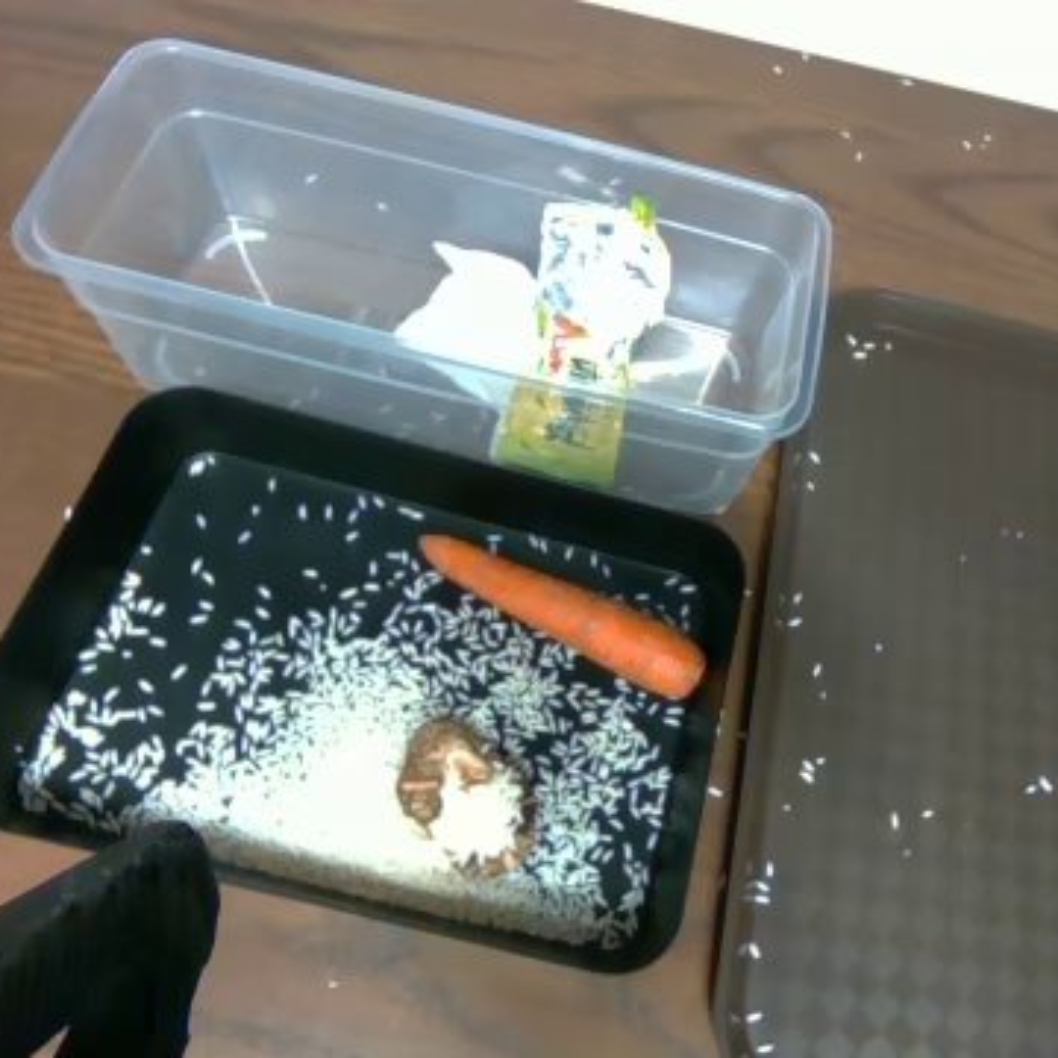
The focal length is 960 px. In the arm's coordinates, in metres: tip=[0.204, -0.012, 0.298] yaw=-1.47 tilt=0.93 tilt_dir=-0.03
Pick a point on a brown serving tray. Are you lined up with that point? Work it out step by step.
Brown serving tray: pixel (1056, 650)
Going straight down, the gripper lands at: (522, 969)
Offset right in the image ≈ 0.245 m
Offset up in the image ≈ 0.143 m
Image right, in the arm's axes = (cos(yaw), sin(yaw)) = (cos(-1.47), sin(-1.47)) = (0.101, -0.995)
Image up, in the arm's axes = (-sin(yaw), cos(yaw)) = (0.995, 0.101)
Move = offset right × image right + offset up × image up = 0.245 × (0.101, -0.995) + 0.143 × (0.995, 0.101) = (0.167, -0.229) m
Target = tip + move = (0.204, -0.012) + (0.167, -0.229) = (0.371, -0.241) m
Distance to move = √(0.167² + (-0.229)²) = 0.283 m
Lined up (within 0.02 m)? 0.283 ≥ 0.02, so no
